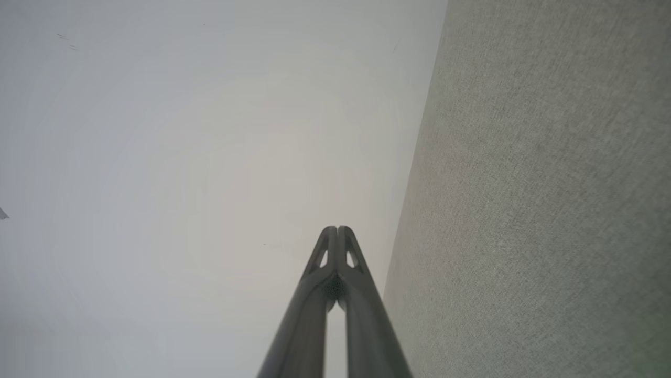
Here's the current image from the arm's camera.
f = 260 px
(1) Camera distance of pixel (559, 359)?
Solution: About 129 mm.
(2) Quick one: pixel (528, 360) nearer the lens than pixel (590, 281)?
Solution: No.
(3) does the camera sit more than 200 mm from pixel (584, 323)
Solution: No.
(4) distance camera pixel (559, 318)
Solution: About 129 mm.
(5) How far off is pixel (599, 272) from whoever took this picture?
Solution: About 110 mm.
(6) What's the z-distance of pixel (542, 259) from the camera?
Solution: About 139 mm.
